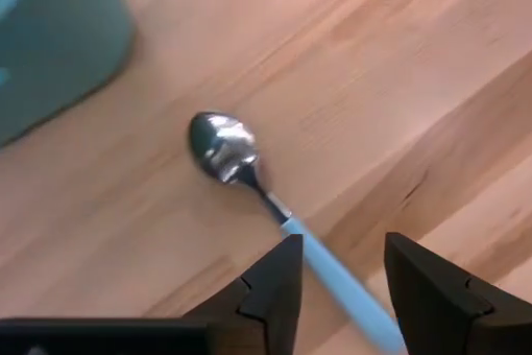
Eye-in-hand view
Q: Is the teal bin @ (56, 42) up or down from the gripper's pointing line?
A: Up.
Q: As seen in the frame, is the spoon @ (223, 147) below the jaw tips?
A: No.
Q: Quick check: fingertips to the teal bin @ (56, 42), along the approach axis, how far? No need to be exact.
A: About 4 centimeters.
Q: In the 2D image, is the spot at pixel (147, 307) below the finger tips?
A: Yes.
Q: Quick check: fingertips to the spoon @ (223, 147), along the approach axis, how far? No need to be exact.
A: About 7 centimeters.
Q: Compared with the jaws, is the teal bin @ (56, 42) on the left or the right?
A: Left.
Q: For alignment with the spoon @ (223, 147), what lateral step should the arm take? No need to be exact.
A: Left 6 centimeters.
